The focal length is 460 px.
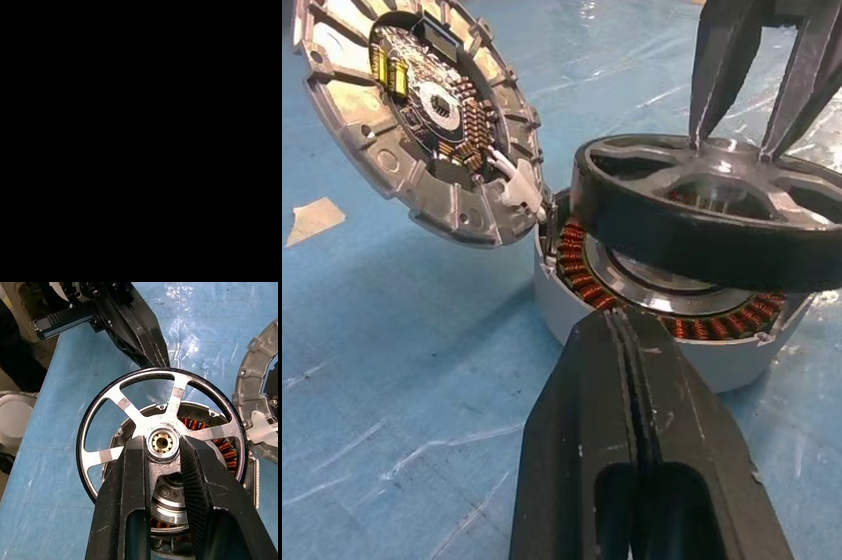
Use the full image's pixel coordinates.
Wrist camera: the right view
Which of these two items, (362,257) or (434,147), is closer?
(434,147)

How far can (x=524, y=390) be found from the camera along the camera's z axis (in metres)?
0.15

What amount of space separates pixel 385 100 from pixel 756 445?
0.14 m

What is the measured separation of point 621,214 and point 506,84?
0.09m

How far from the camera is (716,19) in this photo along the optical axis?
0.14 m

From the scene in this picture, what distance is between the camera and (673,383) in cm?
7.0

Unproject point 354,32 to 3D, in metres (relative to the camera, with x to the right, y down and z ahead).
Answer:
(-0.050, -0.060, 0.110)

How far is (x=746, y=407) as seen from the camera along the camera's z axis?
0.14 meters

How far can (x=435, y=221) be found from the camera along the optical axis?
114mm

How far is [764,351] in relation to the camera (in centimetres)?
13.2

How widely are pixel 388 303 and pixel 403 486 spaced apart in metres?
0.07

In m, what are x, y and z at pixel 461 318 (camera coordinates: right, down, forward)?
(-0.037, 0.014, 0.169)

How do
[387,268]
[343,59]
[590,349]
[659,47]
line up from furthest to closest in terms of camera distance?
[659,47] > [387,268] > [343,59] > [590,349]

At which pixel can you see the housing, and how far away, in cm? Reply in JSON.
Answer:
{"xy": [701, 334], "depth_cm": 13.1}

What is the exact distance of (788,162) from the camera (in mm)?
135

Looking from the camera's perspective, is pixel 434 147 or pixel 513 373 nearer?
pixel 434 147

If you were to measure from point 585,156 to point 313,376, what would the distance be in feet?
0.36

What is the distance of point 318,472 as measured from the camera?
0.12 meters
